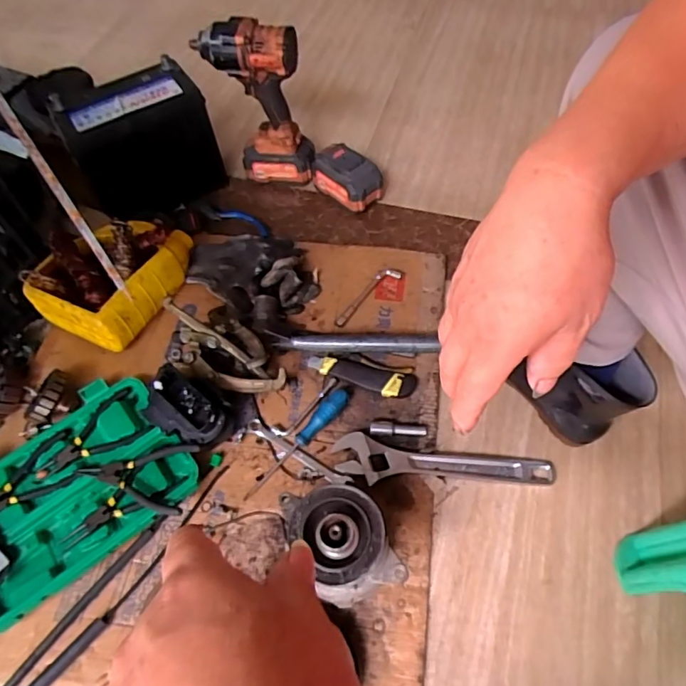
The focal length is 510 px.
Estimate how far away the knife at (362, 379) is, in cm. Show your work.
Edges: (306, 363), (417, 387)
Actual size across the line of sight: about 16.7 cm
Size in the image = sqrt((417 - 306)^2 + (387 - 363)^2) = 114 px
Depth = focal length * actual size / size in the image = 510 * 16.7 / 114 = 74.7 cm
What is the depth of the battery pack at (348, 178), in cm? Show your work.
Edges: (315, 154), (381, 197)
Actual size across the line of sight: about 14.5 cm
Size in the image = sqrt((381 - 315)^2 + (197 - 154)^2) = 79 px
Depth = focal length * actual size / size in the image = 510 * 14.5 / 79 = 93.6 cm
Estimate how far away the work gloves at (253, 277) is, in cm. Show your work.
Edges: (187, 282), (305, 266)
Actual size across the line of sight: about 19.7 cm
Size in the image = sqrt((305 - 187)^2 + (282 - 266)^2) = 119 px
Depth = focal length * actual size / size in the image = 510 * 19.7 / 119 = 84.4 cm
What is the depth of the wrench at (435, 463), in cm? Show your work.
Edges: (332, 452), (550, 485)
Actual size across the line of sight: about 29.0 cm
Size in the image = sqrt((550 - 332)^2 + (485 - 452)^2) = 220 px
Depth = focal length * actual size / size in the image = 510 * 29.0 / 220 = 67.2 cm
